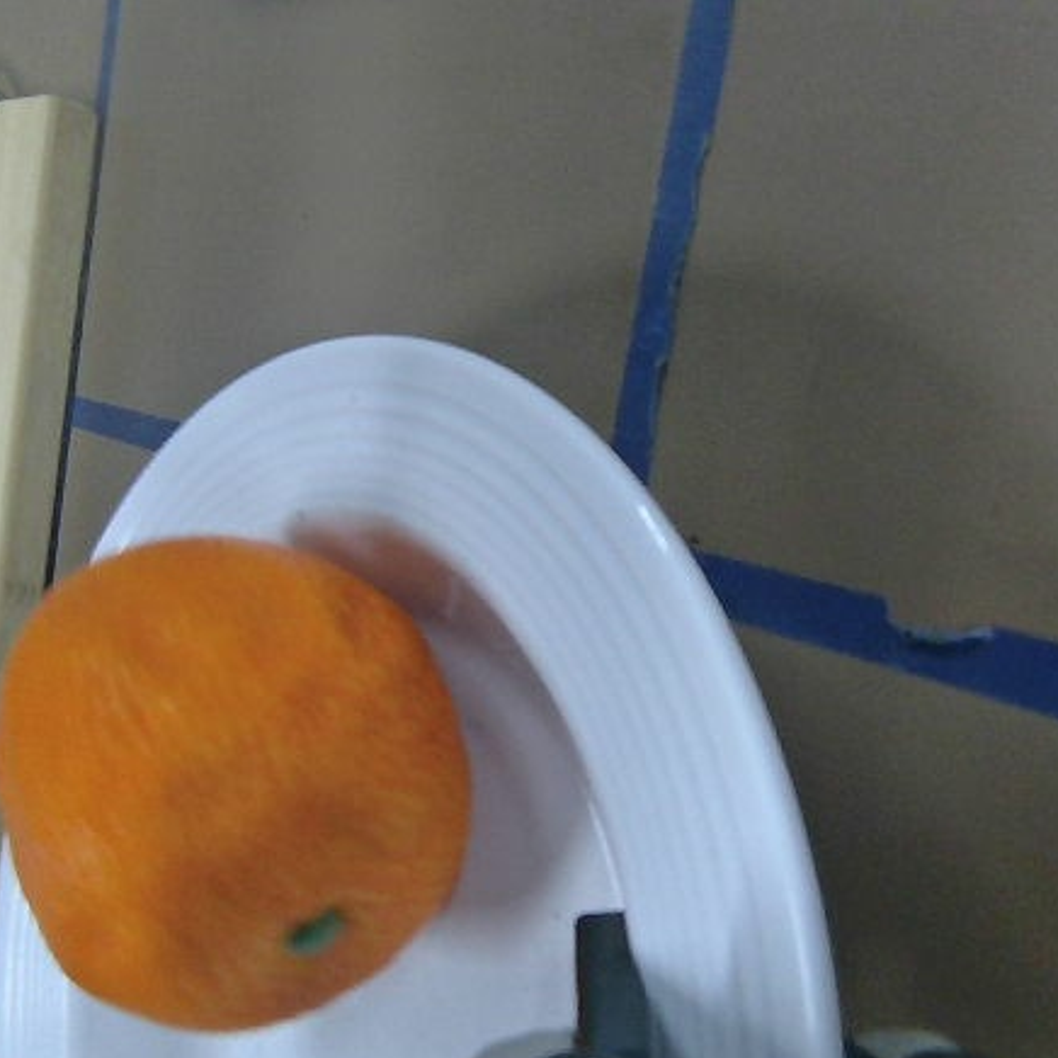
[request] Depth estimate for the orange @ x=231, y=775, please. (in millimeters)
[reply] ~158 millimeters.
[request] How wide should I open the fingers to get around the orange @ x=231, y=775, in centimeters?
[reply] ~7.0 centimeters.
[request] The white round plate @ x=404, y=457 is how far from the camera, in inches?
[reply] ~6.8 inches.
